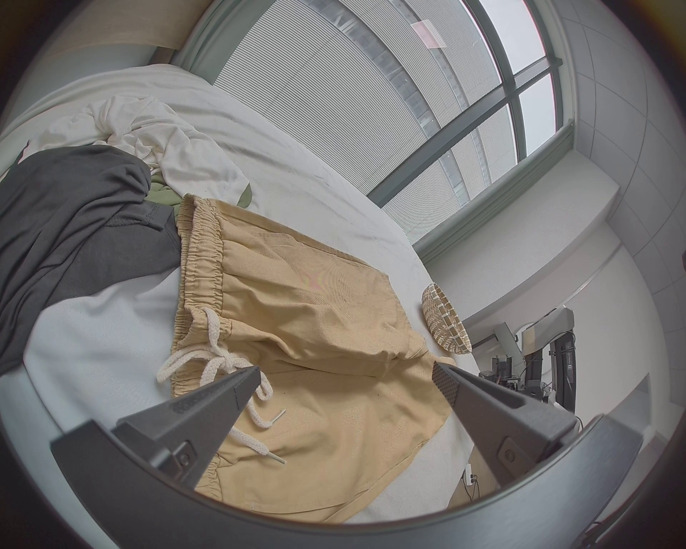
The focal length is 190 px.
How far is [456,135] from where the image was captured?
101.6cm

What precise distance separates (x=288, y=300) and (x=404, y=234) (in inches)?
62.02

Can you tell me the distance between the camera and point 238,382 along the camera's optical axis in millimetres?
69

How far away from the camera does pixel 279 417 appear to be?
13.5 centimetres

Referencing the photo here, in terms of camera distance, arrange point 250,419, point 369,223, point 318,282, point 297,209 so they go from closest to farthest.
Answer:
point 250,419, point 318,282, point 297,209, point 369,223

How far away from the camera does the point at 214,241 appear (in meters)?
0.147

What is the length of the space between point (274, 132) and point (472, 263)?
2.072 metres

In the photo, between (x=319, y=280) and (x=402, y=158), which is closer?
(x=319, y=280)

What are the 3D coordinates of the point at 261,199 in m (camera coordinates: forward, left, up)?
(0.310, 0.148, 0.139)

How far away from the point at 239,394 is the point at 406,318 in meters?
0.453

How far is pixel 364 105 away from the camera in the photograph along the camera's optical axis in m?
0.888

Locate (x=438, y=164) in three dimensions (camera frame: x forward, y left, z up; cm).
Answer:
(122.3, -76.3, 86.5)

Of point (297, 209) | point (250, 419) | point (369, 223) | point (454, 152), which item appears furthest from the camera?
point (454, 152)

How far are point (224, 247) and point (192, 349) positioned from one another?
3.56 inches

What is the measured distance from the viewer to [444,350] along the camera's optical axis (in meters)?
0.529

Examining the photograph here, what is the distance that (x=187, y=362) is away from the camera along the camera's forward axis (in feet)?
0.330

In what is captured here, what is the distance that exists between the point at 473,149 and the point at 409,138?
59.6cm

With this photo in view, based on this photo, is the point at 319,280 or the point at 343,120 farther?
the point at 343,120

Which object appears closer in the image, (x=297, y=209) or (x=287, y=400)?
(x=287, y=400)

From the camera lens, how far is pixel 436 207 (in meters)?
1.557

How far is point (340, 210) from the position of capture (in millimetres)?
585

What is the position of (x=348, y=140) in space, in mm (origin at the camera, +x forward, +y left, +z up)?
(1053, -42, 885)

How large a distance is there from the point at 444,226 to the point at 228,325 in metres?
1.942
